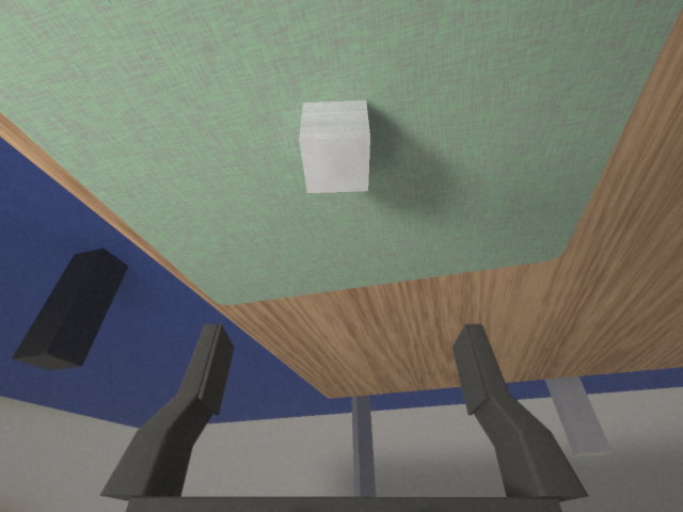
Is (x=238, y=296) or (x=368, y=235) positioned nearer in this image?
(x=368, y=235)

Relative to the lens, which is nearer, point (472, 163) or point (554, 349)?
point (472, 163)

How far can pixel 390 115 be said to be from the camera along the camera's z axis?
0.223 metres

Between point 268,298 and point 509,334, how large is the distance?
0.376m

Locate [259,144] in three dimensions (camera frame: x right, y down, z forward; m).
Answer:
(-0.059, -0.081, 0.239)

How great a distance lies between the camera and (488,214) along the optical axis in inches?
11.83

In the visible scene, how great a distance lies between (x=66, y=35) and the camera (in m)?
0.182

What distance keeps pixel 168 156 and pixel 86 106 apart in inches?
2.10

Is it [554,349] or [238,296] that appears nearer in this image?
[238,296]

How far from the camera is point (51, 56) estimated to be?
0.191m

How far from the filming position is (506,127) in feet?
0.757

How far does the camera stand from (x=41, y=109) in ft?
0.708

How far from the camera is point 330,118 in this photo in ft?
0.662

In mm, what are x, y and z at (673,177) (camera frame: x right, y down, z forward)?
(272, -64, 269)

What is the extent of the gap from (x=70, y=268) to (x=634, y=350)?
200.5 cm

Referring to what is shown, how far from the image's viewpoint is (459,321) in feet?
1.564

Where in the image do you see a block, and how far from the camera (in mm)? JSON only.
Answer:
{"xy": [335, 146], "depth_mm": 194}

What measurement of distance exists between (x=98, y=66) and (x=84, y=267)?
1.664 metres
